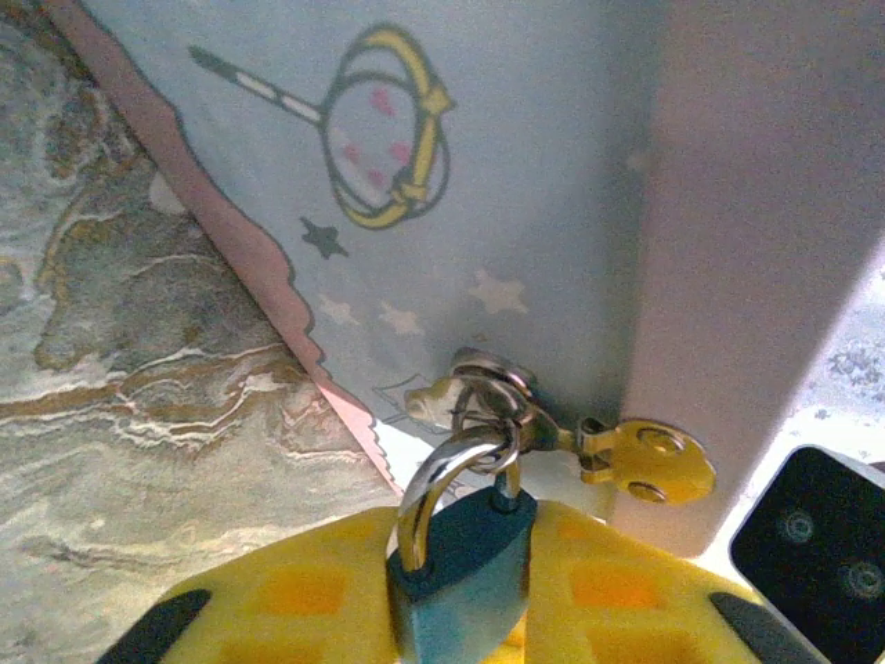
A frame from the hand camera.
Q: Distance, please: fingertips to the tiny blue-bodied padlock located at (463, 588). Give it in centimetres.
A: 1.5 cm
